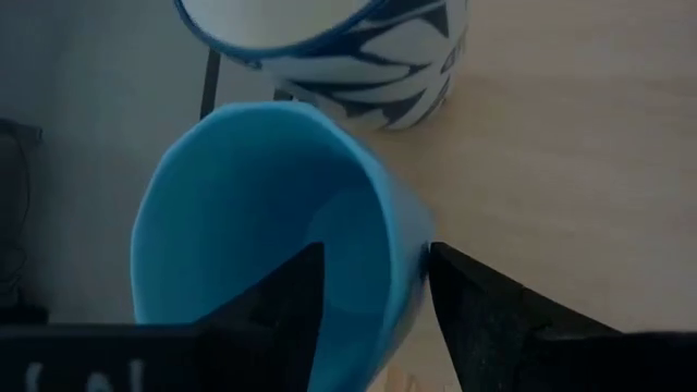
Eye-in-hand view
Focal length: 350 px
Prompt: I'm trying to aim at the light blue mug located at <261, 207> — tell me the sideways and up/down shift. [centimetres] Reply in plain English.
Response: Needs 4.3 cm left and 0.8 cm up to point at the light blue mug located at <261, 207>.

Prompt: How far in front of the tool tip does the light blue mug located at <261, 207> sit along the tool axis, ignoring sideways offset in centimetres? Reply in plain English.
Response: Roughly 2.6 cm.

